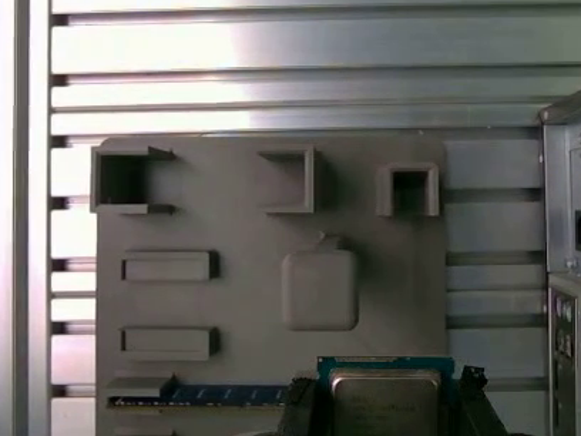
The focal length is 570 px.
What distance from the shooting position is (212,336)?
1.180 ft

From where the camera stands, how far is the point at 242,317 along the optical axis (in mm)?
362

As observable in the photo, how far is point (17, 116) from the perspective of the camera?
15.12 inches

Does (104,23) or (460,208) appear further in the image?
(104,23)

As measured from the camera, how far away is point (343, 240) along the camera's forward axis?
0.353 m

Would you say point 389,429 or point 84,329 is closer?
point 389,429

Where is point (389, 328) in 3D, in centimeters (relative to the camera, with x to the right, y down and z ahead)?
(6.2, 6.8, 35.2)

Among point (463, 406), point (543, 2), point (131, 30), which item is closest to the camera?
point (463, 406)

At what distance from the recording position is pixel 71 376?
38.3 cm

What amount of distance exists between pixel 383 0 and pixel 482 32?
2.62 inches

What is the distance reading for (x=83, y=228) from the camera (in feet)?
1.249

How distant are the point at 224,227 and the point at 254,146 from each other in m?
0.054

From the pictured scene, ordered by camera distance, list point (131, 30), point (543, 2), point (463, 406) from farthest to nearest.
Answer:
point (131, 30) → point (543, 2) → point (463, 406)

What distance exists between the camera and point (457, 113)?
1.146 feet

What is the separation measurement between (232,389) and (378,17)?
0.823 ft

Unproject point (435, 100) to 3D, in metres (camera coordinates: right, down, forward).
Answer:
(0.092, -0.075, 0.351)

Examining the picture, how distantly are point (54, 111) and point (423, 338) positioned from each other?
0.280 m

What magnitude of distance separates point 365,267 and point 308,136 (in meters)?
0.091

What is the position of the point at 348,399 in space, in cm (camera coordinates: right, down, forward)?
(1.5, 4.7, 14.8)

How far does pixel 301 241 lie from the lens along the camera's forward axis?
0.356 m

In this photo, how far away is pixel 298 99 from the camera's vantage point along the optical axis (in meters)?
0.362

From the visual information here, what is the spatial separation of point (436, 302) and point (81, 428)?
23.9 centimetres
